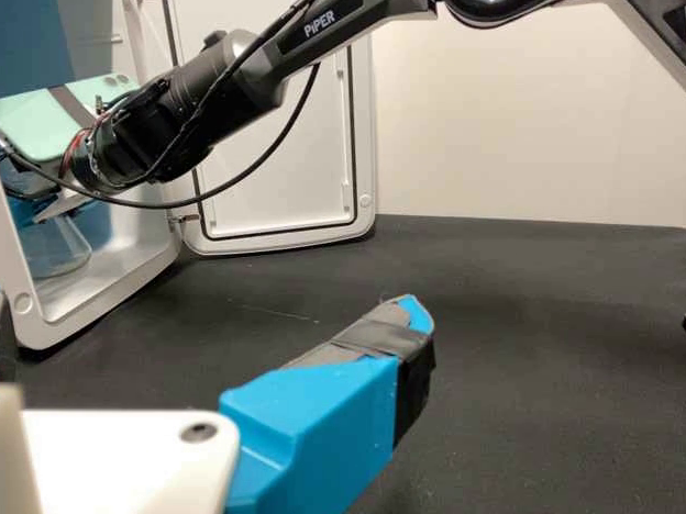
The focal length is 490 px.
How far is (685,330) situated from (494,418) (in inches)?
8.97

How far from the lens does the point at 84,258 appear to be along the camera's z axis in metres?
0.61

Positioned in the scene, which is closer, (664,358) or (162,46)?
(664,358)

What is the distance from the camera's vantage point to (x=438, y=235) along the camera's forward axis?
71.0cm

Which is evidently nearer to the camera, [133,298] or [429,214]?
[133,298]

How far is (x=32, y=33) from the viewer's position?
562 millimetres

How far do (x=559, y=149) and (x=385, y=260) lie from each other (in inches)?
12.39

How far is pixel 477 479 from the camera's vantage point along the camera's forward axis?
30.5cm

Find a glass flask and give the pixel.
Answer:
(54, 243)

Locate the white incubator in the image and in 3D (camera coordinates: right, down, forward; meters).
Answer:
(98,292), at (-0.261, 0.038, 0.527)

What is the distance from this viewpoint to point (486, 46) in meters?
0.71

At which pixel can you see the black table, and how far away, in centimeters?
[537,325], 46.9 centimeters

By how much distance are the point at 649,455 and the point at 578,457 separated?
44 millimetres

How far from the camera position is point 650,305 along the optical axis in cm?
49.4

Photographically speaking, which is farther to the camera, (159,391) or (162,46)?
(162,46)

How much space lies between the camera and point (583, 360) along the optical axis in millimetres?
414

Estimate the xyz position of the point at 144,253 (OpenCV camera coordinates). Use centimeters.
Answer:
(-25.5, -0.5, 63.3)

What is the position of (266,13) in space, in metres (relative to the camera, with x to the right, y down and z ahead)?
(-0.092, -0.292, 0.597)

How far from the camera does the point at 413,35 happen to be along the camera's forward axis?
28.80 inches

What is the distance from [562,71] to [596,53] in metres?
0.04
